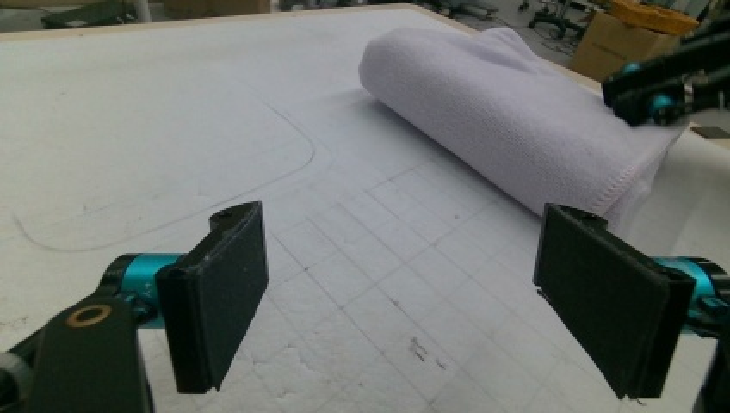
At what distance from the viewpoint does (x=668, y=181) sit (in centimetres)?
27.6

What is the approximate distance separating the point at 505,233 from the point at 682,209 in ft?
0.483

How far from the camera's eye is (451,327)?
6.02 inches

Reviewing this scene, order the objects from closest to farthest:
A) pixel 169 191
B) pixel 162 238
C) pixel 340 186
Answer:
pixel 162 238 < pixel 169 191 < pixel 340 186

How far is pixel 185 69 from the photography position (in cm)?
27.9

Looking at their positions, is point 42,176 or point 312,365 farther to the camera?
point 42,176

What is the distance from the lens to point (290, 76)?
0.980 feet

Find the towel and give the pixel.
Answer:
(507, 104)

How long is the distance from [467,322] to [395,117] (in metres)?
0.167

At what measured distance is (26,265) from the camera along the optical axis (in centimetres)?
14.1

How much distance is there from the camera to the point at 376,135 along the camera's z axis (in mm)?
254

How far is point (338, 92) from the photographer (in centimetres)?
29.2

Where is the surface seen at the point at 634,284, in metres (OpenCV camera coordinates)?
(0.049, 0.014, 0.067)

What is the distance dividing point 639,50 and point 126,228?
277.6 cm

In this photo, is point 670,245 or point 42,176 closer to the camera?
point 42,176

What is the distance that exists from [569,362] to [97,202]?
0.216 meters

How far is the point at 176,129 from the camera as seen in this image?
0.725ft

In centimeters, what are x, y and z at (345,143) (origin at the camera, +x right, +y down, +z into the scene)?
(-1.3, -4.0, 23.9)
